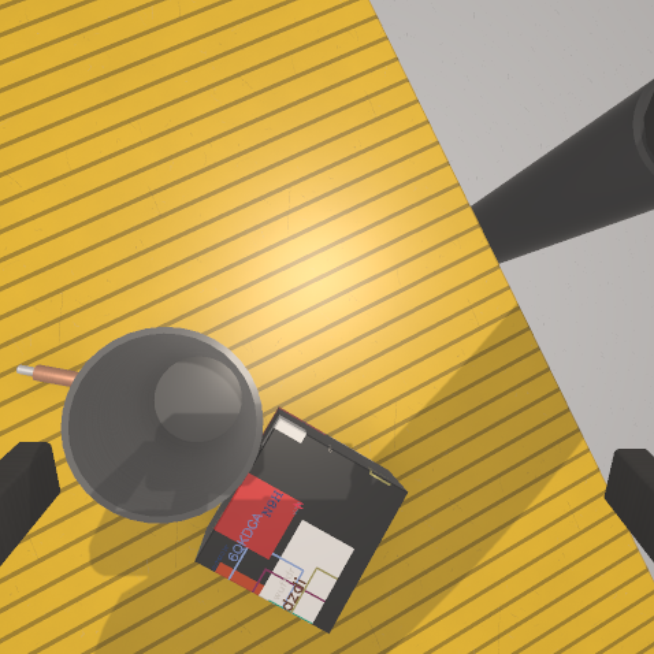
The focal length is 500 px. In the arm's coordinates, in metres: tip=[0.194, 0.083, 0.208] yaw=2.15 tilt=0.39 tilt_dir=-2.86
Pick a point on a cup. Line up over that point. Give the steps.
Cup: at (162, 424)
Going straight down, the gripper lands at: (291, 379)
Offset right in the image ≈ -0.081 m
Offset up in the image ≈ -0.029 m
Image right, in the arm's axes = (cos(yaw), sin(yaw)) = (cos(2.15), sin(2.15)) = (-0.547, 0.837)
Image up, in the arm's axes = (-sin(yaw), cos(yaw)) = (-0.837, -0.547)
Move = offset right · image right + offset up · image up = -0.081 · (-0.547, 0.837) + (-0.029) · (-0.837, -0.547) = (0.069, -0.052) m
Target = tip + move = (0.194, 0.083) + (0.069, -0.052) = (0.263, 0.031) m
Length of the move = √(0.069² + (-0.052)²) = 0.086 m
Lined up before the move (within 0.02 m)? 0.086 ≥ 0.02, so no
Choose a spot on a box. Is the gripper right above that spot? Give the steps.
Box: at (303, 521)
Going straight down, the gripper lands at: (291, 379)
Offset right in the image ≈ 0.006 m
Offset up in the image ≈ -0.075 m
Image right, in the arm's axes = (cos(yaw), sin(yaw)) = (cos(2.15), sin(2.15)) = (-0.547, 0.837)
Image up, in the arm's axes = (-sin(yaw), cos(yaw)) = (-0.837, -0.547)
Move = offset right · image right + offset up · image up = 0.006 · (-0.547, 0.837) + (-0.075) · (-0.837, -0.547) = (0.059, 0.046) m
Target = tip + move = (0.194, 0.083) + (0.059, 0.046) = (0.253, 0.129) m
Length of the move = √(0.059² + 0.046²) = 0.075 m
Lined up (within 0.02 m)? 0.075 ≥ 0.02, so no
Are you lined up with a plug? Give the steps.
Plug: at (48, 374)
Going straight down, the gripper lands at: (291, 379)
Offset right in the image ≈ -0.147 m
Offset up in the image ≈ 0.003 m
Image right, in the arm's axes = (cos(yaw), sin(yaw)) = (cos(2.15), sin(2.15)) = (-0.547, 0.837)
Image up, in the arm's axes = (-sin(yaw), cos(yaw)) = (-0.837, -0.547)
Move = offset right · image right + offset up · image up = -0.147 · (-0.547, 0.837) + 0.003 · (-0.837, -0.547) = (0.078, -0.125) m
Target = tip + move = (0.194, 0.083) + (0.078, -0.125) = (0.272, -0.042) m
Length of the move = √(0.078² + (-0.125)²) = 0.147 m
Lined up (within 0.02 m)? 0.147 ≥ 0.02, so no
